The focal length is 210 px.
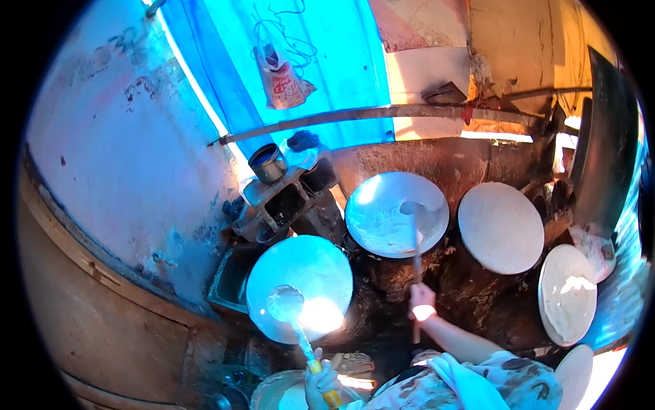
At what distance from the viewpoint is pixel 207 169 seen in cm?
98.6

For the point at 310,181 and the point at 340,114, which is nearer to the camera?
the point at 340,114

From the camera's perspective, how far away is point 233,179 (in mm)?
1199

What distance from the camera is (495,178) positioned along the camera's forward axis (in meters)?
0.85

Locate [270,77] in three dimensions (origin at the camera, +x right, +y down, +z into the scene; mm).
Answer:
(-221, -453, 578)

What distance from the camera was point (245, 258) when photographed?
123.9 cm

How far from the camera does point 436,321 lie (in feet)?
1.33

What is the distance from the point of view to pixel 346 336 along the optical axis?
2.373ft

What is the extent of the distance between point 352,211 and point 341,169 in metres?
0.42

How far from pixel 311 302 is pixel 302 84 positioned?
2.549 feet

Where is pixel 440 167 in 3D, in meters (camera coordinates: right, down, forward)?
(0.525, -0.221, 0.944)

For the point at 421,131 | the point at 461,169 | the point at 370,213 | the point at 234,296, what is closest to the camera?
the point at 370,213

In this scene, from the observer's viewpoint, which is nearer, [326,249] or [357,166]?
[326,249]

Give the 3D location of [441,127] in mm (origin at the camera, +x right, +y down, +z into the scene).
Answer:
(457, -366, 776)

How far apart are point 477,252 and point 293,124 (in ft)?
2.92

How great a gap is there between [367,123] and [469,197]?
1.745 ft

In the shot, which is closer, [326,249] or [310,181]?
[326,249]

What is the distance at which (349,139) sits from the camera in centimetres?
97.5

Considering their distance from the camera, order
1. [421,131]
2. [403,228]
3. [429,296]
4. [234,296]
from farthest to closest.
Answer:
[234,296] → [421,131] → [403,228] → [429,296]

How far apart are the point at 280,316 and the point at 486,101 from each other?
1.01 meters

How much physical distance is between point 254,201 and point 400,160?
704 millimetres

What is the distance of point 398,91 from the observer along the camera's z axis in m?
0.69

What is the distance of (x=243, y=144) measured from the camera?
112.2 centimetres
